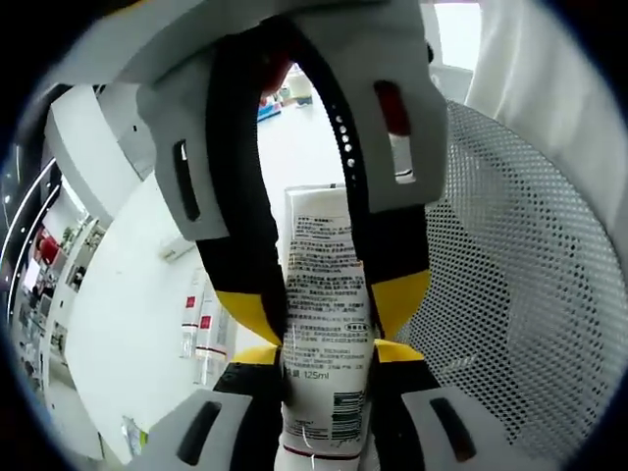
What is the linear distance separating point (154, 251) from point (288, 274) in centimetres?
42.5

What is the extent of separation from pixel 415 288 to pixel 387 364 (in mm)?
37

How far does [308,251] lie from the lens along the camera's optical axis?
0.327 ft

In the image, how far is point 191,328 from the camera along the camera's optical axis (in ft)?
0.607

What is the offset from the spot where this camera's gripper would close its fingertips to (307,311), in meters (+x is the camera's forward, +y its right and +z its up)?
(-0.036, -0.005, 0.023)

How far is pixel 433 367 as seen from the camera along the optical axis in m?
0.140

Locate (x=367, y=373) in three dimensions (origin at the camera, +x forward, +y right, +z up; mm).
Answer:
(78, 19, -55)

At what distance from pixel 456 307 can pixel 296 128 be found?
0.606 m

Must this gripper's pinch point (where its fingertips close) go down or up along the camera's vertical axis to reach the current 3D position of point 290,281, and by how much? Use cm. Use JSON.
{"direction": "up", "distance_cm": 3.5}

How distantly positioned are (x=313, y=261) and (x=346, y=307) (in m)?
0.026

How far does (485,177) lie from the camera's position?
103 millimetres

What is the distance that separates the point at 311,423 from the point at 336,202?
111mm

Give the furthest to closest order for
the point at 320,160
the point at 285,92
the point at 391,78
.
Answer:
the point at 285,92 > the point at 320,160 > the point at 391,78

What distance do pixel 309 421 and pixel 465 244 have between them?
156 mm

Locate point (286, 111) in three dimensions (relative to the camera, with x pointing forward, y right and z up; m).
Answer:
(0.736, -0.161, 0.583)

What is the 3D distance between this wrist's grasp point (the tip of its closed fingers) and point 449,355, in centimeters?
11.4

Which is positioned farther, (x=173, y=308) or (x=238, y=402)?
(x=173, y=308)

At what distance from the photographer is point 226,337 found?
194mm

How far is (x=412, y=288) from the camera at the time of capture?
0.211 feet

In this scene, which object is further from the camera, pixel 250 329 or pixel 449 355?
pixel 449 355

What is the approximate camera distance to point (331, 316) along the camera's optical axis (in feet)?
0.283

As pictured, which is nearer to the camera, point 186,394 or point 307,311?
point 307,311

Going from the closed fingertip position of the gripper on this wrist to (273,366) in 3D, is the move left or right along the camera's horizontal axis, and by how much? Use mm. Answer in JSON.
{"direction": "left", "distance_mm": 19}

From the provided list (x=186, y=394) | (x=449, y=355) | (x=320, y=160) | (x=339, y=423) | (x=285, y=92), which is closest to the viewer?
(x=339, y=423)

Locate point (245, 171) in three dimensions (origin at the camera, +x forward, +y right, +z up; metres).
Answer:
(0.062, -0.026, 0.025)

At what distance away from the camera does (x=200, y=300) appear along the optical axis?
8.05 inches

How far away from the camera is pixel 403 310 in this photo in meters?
0.071
